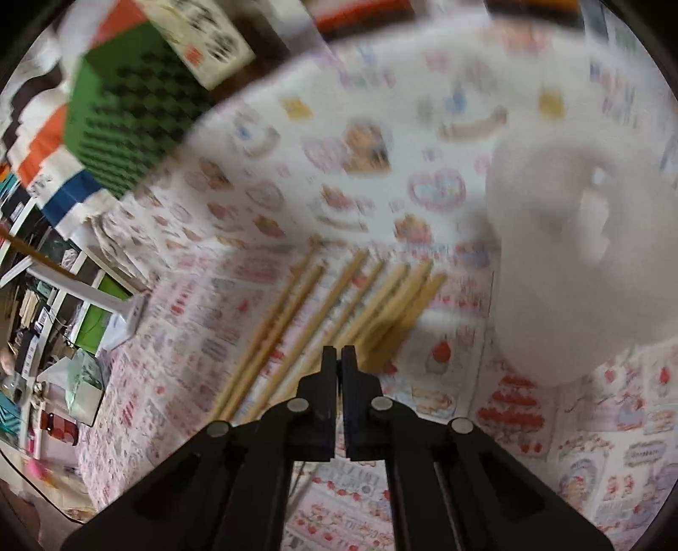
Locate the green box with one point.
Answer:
(126, 126)

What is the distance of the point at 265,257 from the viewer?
10.08 inches

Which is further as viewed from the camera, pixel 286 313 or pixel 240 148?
pixel 286 313

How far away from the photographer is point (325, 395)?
0.281 ft

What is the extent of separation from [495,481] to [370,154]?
0.159 metres

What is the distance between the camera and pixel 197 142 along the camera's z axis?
0.154 m

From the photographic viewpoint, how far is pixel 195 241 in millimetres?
299

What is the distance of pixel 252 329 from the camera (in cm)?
20.8

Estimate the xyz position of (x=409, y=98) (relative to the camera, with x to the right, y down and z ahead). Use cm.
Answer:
(3.5, -8.9, 9.7)

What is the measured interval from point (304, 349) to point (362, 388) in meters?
0.093

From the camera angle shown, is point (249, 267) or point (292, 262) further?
point (249, 267)

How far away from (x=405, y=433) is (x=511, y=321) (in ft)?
0.242

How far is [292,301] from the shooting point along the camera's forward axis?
20.7cm

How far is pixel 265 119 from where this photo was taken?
129 millimetres

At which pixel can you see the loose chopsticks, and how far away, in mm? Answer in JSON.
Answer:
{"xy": [326, 307], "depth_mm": 190}

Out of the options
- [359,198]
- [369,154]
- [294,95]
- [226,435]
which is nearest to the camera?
[226,435]

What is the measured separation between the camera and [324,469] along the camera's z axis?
4.84 inches

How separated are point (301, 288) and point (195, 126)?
161 mm

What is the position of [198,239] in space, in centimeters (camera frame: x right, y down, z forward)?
(-17.6, -5.9, 29.4)
